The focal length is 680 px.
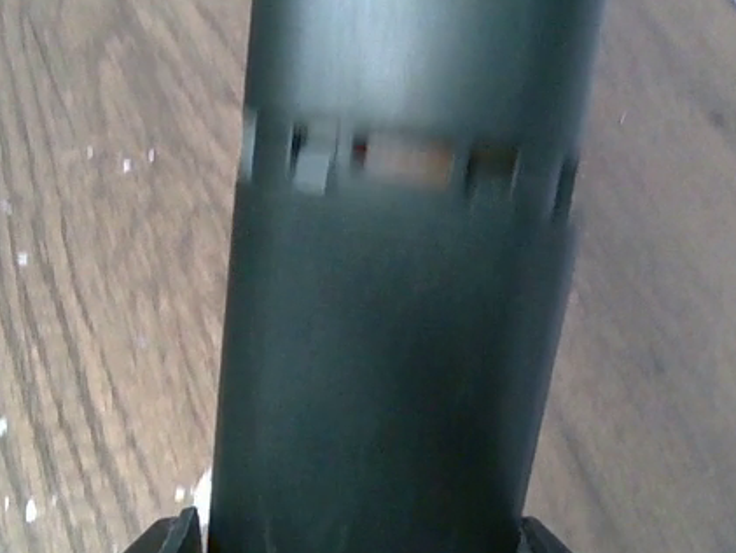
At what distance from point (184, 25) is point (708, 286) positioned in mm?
300

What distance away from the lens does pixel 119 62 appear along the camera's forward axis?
333mm

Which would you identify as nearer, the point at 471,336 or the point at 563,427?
the point at 471,336

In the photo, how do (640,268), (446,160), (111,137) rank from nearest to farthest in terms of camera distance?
(446,160) → (111,137) → (640,268)

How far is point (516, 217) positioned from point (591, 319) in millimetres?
255

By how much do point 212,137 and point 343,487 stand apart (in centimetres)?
26.8

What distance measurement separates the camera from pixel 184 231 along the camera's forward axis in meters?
0.292

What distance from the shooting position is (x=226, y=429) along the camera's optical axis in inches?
3.38

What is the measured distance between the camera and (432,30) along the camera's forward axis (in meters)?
0.076

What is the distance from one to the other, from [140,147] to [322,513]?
0.264m

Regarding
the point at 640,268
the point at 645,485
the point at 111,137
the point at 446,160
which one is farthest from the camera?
the point at 640,268

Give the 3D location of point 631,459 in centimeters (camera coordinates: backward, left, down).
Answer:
(-28.4, -11.2, 7.7)

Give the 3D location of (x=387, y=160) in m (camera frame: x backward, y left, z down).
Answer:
(-0.078, -0.002, -0.013)

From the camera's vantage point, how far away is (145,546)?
0.251ft

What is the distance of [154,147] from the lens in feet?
1.022

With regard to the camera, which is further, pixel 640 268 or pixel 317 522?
pixel 640 268

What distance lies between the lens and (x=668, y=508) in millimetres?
277

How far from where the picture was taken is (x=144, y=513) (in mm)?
230

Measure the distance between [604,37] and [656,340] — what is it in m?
0.216

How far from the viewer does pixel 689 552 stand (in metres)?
0.268

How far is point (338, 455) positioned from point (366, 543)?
0.011 meters

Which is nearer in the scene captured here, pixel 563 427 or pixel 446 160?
pixel 446 160

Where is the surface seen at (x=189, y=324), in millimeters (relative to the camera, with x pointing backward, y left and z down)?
(-271, 71, 19)
